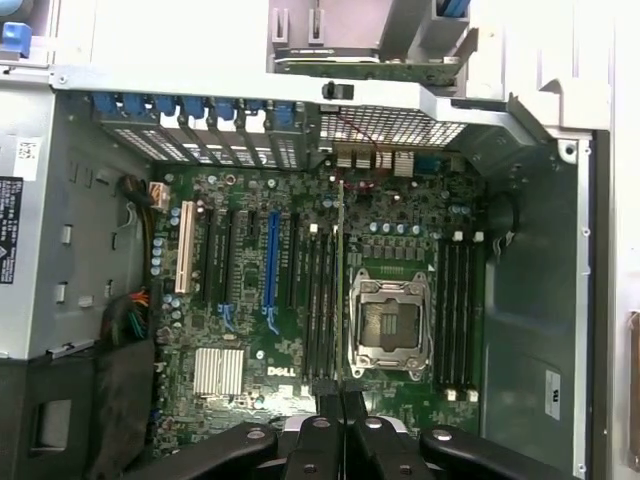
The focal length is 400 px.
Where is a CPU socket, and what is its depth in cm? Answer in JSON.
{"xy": [390, 339], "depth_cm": 37.2}
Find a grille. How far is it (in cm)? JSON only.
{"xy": [396, 127], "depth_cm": 31.0}
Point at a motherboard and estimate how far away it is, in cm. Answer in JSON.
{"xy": [327, 272], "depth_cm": 37.7}
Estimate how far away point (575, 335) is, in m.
0.23
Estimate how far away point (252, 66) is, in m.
0.41
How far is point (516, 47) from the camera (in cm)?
42.1
